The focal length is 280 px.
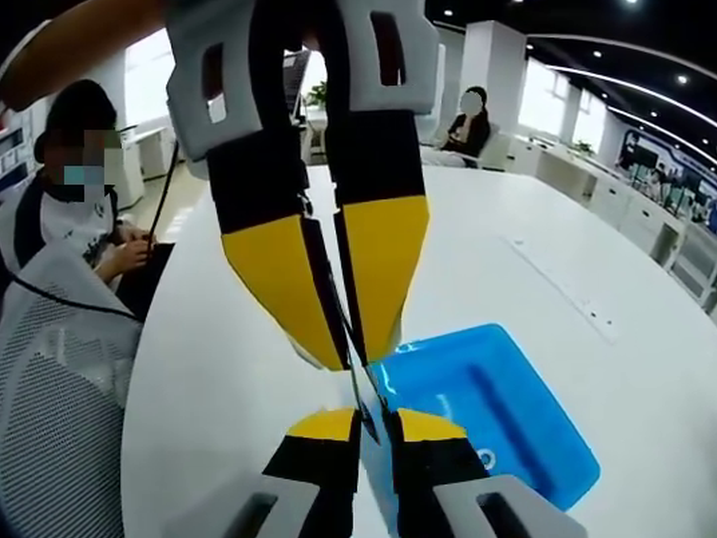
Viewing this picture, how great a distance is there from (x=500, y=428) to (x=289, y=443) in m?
0.20

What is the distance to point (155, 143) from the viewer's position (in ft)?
9.68

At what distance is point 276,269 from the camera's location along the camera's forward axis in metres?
0.07

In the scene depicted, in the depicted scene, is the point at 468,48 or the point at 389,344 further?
the point at 468,48

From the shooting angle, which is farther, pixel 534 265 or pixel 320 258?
pixel 534 265

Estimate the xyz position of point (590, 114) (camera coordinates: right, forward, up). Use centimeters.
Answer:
(447.9, 354.6, 319.5)

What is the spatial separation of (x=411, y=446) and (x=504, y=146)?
4434 millimetres

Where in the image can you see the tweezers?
[357, 384]

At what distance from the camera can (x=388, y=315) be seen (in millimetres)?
74

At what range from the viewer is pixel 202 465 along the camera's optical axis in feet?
0.51

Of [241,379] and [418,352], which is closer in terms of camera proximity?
[418,352]

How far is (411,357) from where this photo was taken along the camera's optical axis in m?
0.21

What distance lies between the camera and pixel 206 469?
15.4 centimetres

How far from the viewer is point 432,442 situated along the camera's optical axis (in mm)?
73

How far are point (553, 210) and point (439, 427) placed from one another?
806 mm

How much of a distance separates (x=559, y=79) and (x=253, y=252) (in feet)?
20.46

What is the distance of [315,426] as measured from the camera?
0.278 feet

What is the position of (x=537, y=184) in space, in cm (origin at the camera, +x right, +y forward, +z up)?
(67.2, 89.1, 33.6)
